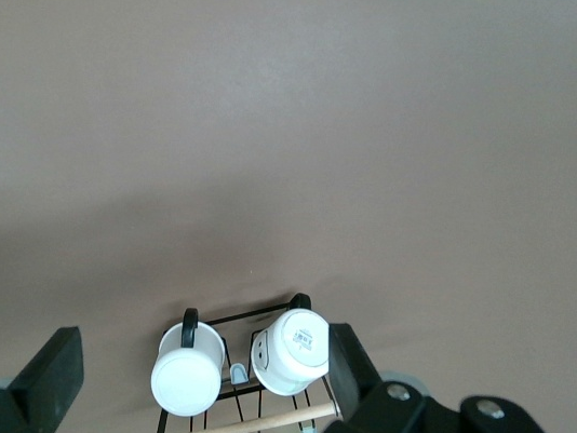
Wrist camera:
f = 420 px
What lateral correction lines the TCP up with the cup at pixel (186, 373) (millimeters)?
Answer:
left 45 mm
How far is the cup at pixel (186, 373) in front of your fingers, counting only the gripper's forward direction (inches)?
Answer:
12.9 in
